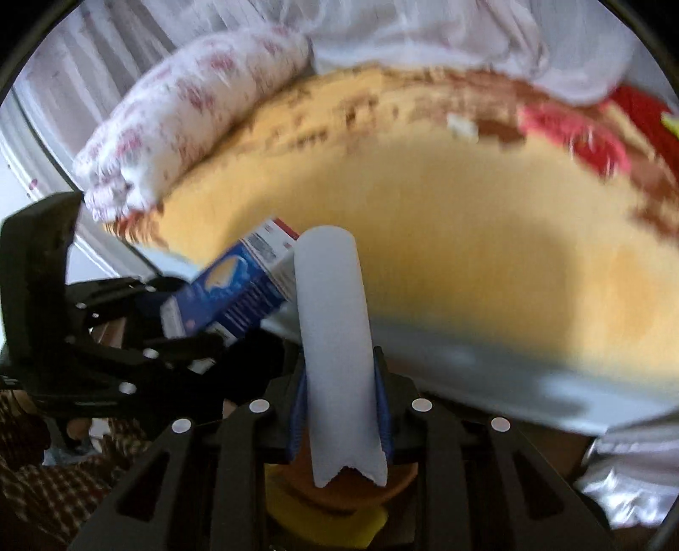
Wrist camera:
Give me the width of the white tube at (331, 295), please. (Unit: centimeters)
Around 2.7 cm

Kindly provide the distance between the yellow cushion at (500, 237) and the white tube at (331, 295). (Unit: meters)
Around 0.113 m

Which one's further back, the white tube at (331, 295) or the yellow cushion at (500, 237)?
The yellow cushion

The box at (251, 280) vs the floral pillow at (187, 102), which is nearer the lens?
The box

